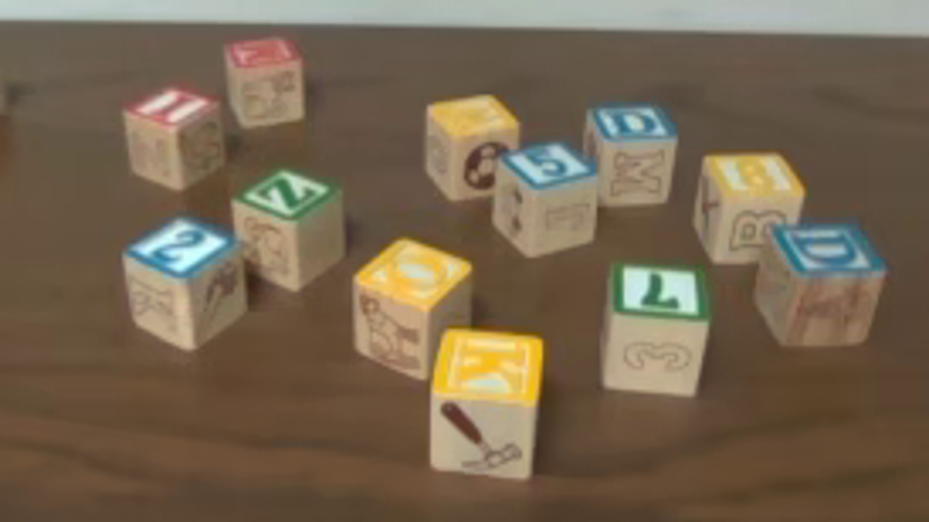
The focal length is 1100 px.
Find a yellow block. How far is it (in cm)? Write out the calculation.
Location: (489, 367)
Edge pixels: (439, 361), (540, 371)
Apparent size = sqrt((540 - 439)^2 + (371 - 361)^2) = 101 px
True size: about 2.9 cm
Depth = focal length * true size / apparent size = 1100 * 2.9 / 101 = 31.6 cm
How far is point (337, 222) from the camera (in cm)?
40.5
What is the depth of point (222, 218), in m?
0.44
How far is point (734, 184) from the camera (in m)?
0.40
